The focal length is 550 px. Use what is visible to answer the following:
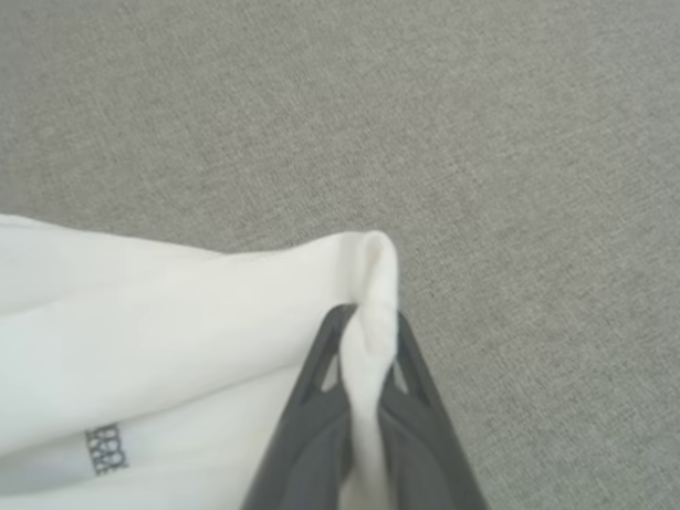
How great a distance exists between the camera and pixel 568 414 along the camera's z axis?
14.9 centimetres

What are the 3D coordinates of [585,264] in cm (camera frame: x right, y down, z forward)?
(7.9, 0.3, 17.3)

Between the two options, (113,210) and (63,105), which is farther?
(63,105)

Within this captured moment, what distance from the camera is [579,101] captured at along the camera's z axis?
21.2cm

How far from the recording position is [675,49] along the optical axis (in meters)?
0.216

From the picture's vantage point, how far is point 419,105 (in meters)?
0.215

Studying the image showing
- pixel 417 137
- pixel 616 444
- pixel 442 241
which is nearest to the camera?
pixel 616 444

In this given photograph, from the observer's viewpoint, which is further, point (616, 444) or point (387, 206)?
point (387, 206)

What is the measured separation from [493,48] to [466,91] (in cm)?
2.9

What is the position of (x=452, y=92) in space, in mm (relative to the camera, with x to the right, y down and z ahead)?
(45, -64, 219)

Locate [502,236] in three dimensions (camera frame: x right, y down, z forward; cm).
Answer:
(5.5, -0.6, 18.4)

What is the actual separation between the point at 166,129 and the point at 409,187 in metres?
0.093

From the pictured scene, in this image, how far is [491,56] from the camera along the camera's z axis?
0.229 m

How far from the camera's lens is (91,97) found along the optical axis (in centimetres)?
21.4

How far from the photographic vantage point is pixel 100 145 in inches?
7.95

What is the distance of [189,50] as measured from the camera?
0.228 metres

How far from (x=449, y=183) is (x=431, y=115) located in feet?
0.107

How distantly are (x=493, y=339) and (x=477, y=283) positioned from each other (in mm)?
20

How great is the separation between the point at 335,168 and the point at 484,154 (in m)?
0.056

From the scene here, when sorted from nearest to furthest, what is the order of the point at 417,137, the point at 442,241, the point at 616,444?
1. the point at 616,444
2. the point at 442,241
3. the point at 417,137

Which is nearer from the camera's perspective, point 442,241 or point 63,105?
point 442,241

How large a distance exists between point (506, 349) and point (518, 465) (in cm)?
3.3

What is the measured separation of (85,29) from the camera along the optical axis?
23.4cm
